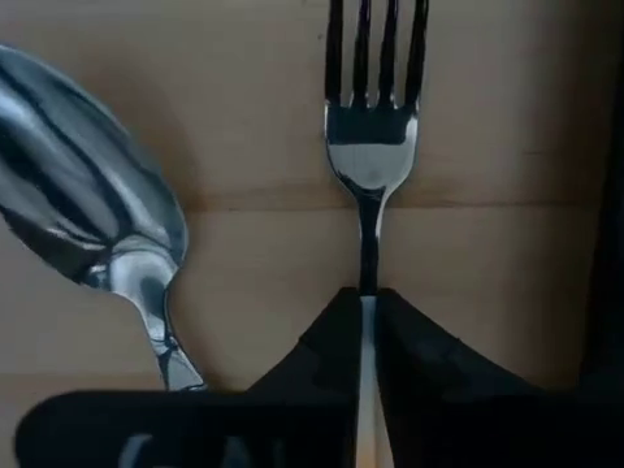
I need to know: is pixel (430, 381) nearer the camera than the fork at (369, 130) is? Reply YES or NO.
YES
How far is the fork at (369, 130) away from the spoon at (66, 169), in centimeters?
7.1 centimeters
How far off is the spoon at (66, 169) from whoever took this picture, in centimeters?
9.9 centimeters
